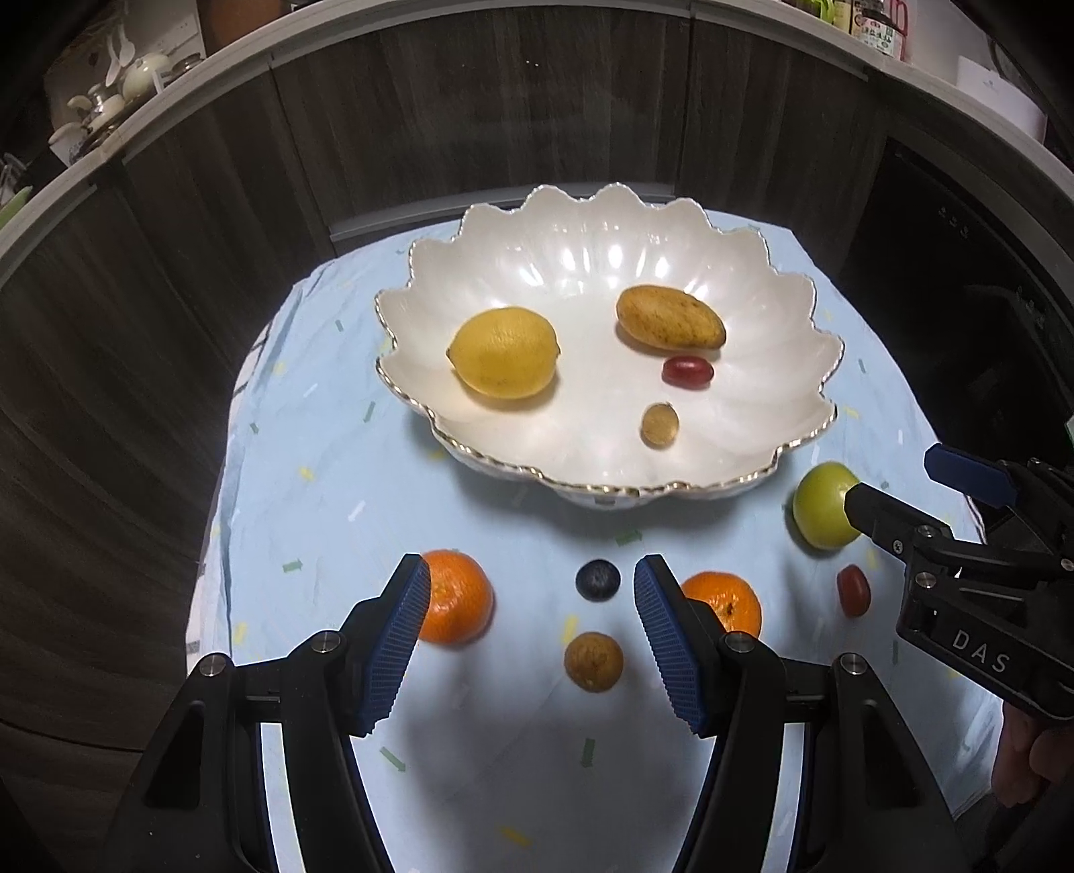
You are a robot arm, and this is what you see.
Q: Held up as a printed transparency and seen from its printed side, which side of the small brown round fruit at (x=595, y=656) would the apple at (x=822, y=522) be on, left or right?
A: Right.
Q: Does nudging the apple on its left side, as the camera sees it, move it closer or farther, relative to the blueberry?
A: Farther.
